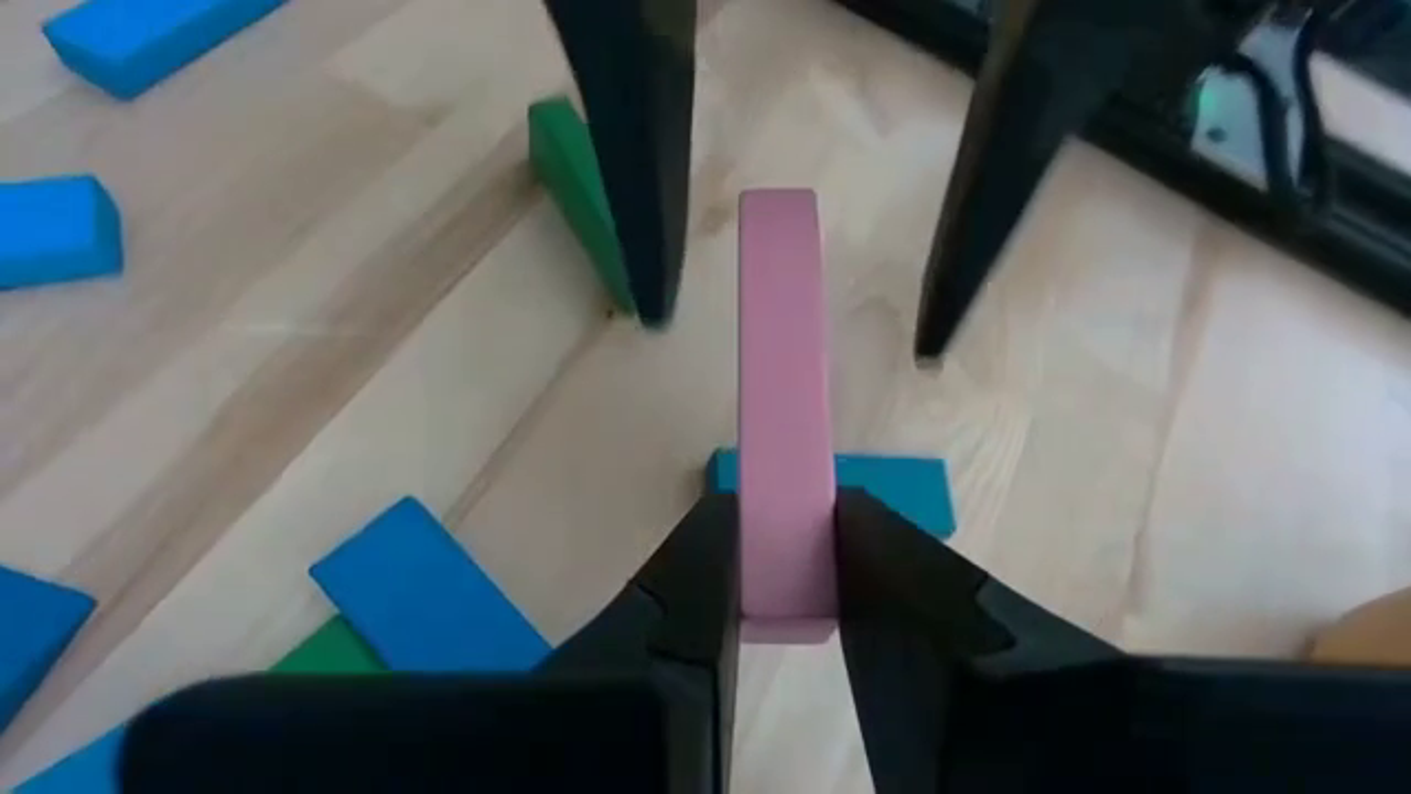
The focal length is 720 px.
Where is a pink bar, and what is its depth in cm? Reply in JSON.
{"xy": [785, 426], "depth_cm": 10.5}
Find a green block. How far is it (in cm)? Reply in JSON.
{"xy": [561, 142], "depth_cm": 22.6}
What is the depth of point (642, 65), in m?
0.11
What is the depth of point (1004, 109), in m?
0.11
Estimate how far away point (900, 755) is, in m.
0.07
